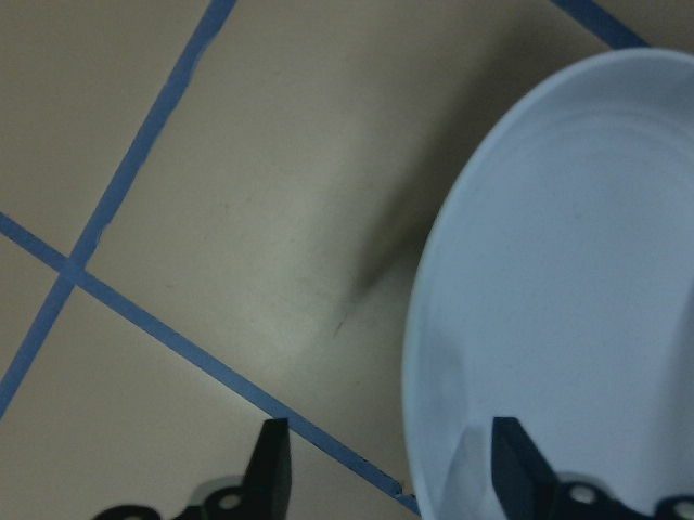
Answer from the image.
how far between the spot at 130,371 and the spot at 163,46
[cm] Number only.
16.5

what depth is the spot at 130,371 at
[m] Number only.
0.268

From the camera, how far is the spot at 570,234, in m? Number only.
0.215

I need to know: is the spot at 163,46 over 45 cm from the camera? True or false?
false

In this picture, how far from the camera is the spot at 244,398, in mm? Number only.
265

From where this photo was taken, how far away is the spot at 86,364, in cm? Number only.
27.0

